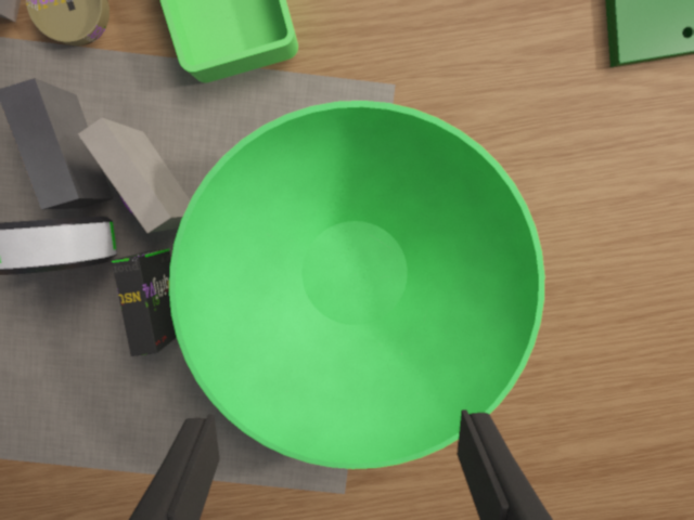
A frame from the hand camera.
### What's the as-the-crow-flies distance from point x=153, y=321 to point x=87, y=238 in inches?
3

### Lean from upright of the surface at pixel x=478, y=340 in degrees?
38

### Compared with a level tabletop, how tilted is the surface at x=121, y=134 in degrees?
90

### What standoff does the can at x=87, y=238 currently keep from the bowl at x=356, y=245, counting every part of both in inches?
3

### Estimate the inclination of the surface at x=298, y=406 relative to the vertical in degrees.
37

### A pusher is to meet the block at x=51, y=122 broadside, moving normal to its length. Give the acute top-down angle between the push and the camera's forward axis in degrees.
74

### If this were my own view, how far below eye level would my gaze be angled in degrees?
82

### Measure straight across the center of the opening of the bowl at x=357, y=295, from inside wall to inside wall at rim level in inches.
9

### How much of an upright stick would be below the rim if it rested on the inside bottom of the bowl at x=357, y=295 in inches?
3

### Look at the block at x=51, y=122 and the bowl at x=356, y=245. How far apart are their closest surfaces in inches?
4

